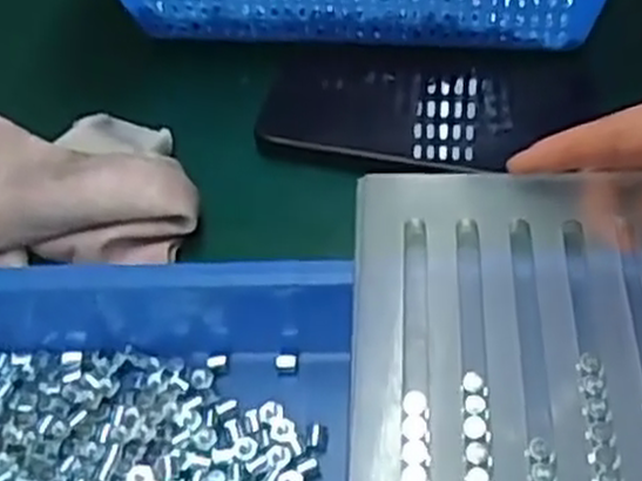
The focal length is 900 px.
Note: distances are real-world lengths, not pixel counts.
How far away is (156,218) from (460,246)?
0.462 ft

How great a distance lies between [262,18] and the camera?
0.472m

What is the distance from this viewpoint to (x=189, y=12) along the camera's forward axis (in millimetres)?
474

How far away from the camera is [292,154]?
439mm

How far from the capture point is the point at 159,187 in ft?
1.304

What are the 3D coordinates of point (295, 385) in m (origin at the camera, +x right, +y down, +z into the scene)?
(-0.010, 0.056, 0.356)

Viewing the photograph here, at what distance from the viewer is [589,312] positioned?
0.330 metres

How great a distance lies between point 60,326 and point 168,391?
0.185 feet

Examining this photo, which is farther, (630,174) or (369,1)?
(369,1)

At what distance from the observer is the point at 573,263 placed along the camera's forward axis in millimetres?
333

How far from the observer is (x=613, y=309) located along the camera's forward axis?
0.325 metres

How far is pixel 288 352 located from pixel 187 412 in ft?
0.145

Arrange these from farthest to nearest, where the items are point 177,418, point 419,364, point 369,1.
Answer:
point 369,1
point 177,418
point 419,364

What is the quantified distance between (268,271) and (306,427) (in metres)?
0.060

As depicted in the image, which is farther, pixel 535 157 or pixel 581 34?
pixel 581 34

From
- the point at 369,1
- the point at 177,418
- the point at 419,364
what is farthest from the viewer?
the point at 369,1

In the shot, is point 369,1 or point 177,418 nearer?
point 177,418

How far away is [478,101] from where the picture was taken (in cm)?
48.9

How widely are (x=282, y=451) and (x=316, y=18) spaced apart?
0.235 metres

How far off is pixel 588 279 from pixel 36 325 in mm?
221

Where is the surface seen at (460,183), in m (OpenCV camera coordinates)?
(0.055, -0.022, 0.346)

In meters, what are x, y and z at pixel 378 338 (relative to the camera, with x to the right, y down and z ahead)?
(0.021, 0.034, 0.319)

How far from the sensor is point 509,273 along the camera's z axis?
1.072 feet
